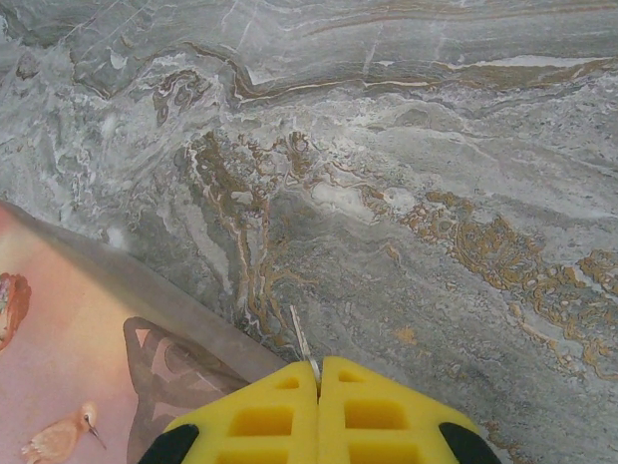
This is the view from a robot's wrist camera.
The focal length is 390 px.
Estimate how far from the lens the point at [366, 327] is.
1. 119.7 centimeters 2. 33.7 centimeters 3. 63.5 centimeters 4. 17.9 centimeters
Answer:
4
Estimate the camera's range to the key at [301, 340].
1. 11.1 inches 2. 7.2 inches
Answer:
2
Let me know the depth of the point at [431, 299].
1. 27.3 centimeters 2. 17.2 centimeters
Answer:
2
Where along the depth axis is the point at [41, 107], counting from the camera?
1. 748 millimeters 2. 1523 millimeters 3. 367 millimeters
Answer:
3
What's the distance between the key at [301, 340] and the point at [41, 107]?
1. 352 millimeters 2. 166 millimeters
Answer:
1
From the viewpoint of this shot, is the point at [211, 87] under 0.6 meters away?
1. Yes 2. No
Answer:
1
